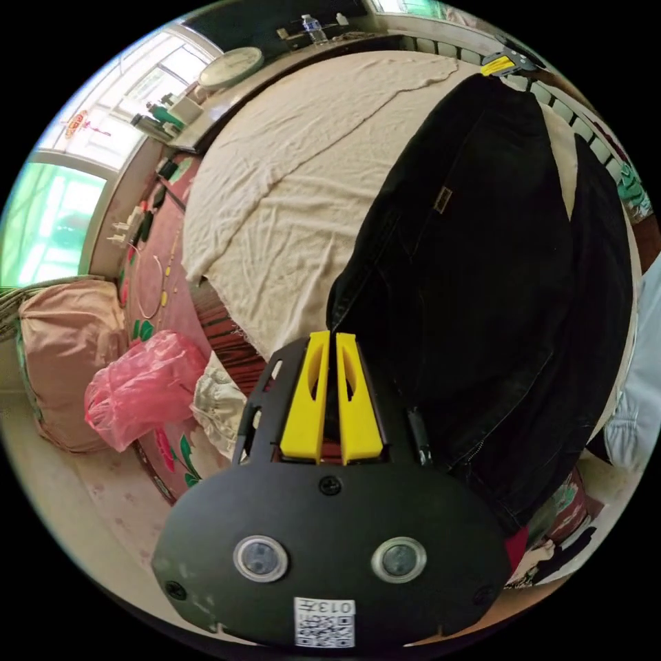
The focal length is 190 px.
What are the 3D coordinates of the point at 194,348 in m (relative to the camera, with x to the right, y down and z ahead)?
(-0.384, 0.036, 0.458)

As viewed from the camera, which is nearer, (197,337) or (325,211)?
(325,211)

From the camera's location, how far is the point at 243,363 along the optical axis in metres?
0.318

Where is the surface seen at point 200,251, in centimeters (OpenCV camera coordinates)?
(-29.4, -18.7, 34.7)

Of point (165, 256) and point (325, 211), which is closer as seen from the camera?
point (325, 211)

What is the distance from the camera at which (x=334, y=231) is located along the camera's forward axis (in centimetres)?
25.9

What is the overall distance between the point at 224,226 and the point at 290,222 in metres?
0.166

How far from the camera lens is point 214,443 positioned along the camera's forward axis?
16.24 inches

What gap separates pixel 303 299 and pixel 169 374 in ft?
1.379

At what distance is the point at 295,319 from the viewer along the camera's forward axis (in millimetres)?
275

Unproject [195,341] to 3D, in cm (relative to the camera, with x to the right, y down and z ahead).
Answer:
(-40.2, 1.8, 48.3)

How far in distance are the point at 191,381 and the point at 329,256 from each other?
1.575 feet

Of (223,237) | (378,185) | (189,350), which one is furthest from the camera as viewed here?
(189,350)

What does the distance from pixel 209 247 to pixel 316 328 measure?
304 mm

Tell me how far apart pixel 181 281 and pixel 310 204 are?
0.525 metres

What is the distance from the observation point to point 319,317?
0.882 ft

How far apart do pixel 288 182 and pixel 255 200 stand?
0.235 ft

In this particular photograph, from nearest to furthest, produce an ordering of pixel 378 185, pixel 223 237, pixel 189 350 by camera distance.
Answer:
pixel 378 185 → pixel 223 237 → pixel 189 350

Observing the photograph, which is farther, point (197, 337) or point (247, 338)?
point (197, 337)

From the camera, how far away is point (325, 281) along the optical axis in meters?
0.266

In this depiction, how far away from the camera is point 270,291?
0.294 metres

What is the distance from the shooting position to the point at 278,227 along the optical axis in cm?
28.7

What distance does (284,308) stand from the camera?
0.287 m
